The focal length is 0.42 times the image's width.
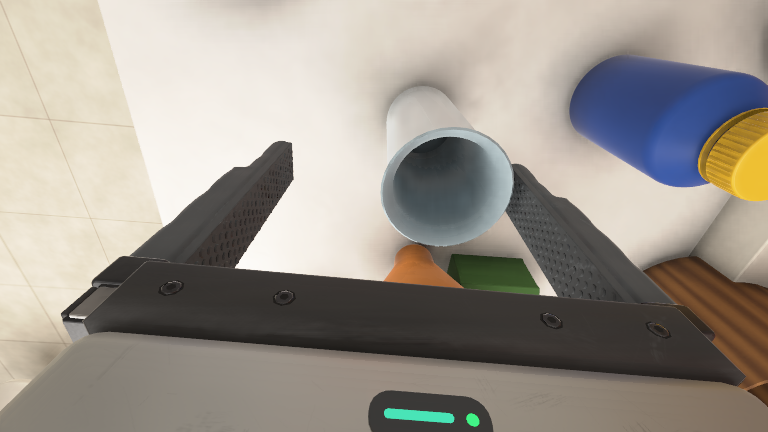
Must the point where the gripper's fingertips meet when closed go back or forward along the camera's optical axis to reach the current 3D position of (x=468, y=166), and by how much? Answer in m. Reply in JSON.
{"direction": "forward", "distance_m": 0.021}

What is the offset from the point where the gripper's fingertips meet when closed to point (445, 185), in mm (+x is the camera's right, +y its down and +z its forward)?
(34, 6, 29)

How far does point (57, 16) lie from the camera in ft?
3.279

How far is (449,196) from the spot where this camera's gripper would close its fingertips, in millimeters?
40

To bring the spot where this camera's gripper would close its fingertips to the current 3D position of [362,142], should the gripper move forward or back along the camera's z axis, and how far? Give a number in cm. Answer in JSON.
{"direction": "forward", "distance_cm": 9.2}

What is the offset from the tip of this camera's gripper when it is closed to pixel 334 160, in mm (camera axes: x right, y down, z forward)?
(-54, -23, 101)

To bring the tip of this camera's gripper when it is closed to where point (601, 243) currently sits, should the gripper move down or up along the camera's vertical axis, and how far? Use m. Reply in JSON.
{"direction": "down", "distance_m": 0.038}

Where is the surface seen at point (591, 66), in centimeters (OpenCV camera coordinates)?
(16.5, -11.9, 26.8)

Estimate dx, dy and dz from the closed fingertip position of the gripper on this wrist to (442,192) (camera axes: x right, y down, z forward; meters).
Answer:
(0.031, 0.011, 0.023)

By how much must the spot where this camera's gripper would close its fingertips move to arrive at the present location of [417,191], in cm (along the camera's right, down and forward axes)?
(1.4, 1.1, 2.4)

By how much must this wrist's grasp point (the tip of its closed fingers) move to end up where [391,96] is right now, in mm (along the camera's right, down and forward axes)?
(-3, -72, 72)

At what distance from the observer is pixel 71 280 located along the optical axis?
5.014 feet

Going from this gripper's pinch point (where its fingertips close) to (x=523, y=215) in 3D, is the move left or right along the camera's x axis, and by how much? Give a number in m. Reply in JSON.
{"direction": "right", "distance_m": 0.062}

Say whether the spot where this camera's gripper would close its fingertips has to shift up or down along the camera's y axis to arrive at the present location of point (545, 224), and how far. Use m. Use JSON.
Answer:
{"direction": "down", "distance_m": 0.031}

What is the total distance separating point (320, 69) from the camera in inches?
10.53

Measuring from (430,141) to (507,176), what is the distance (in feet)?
0.430

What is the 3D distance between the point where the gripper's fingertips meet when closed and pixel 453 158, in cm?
6.9

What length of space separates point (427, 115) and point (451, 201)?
5.7 cm

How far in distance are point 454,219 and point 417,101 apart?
86mm

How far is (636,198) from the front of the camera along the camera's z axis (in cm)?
33.0
